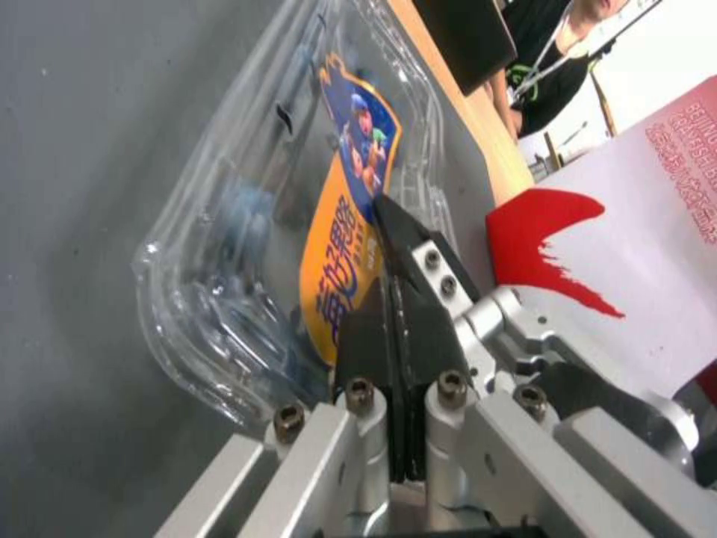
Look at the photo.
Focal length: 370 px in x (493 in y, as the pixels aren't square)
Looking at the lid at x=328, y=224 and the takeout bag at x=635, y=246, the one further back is the takeout bag.
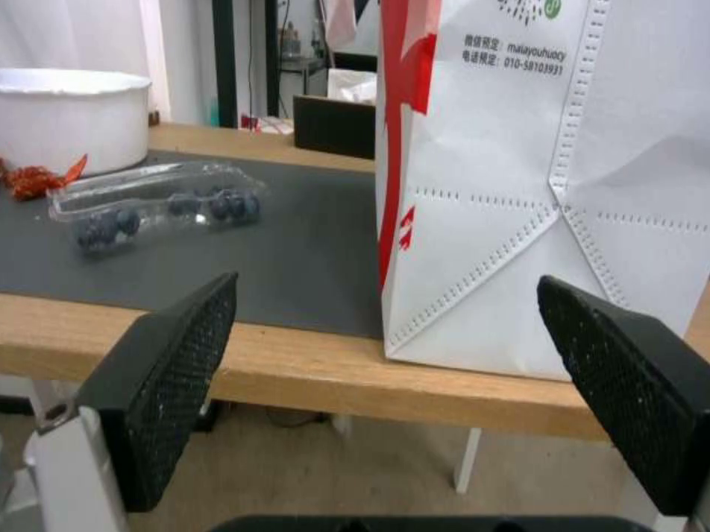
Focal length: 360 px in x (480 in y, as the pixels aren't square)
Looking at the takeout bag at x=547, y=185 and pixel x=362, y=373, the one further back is pixel x=362, y=373.
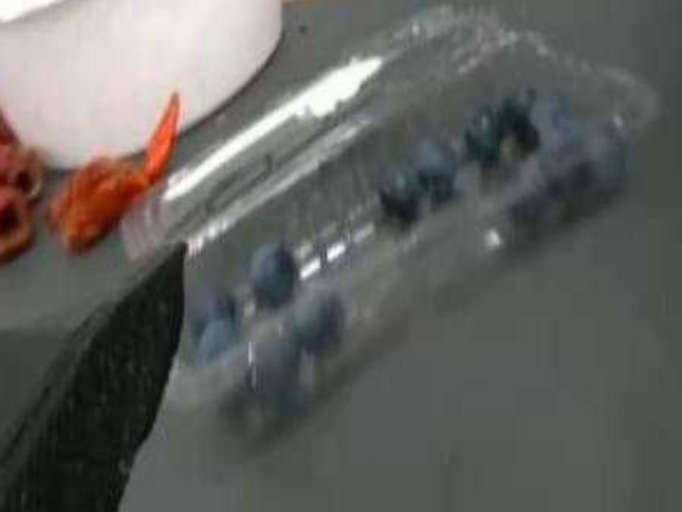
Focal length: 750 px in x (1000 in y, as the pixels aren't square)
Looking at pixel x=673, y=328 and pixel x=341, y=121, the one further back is pixel x=341, y=121.
